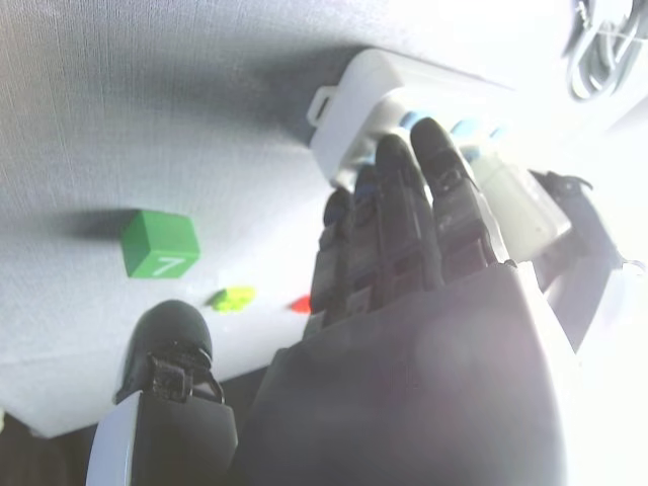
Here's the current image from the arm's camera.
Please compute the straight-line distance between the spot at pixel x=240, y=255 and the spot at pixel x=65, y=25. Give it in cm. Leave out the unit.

18.0

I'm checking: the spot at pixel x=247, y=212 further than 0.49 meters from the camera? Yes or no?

No.

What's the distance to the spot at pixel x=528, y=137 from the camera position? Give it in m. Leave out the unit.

0.297

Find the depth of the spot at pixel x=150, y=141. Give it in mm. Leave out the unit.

149

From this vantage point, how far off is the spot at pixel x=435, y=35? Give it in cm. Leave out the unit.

16.5

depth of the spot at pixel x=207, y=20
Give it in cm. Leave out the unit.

11.8

